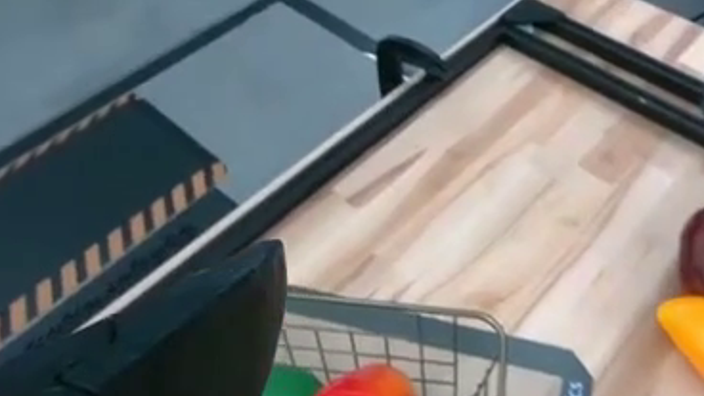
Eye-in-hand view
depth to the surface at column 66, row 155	1.90m
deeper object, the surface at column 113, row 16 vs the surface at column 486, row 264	the surface at column 113, row 16
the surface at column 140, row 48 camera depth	2.26m
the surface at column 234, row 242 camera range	0.62m
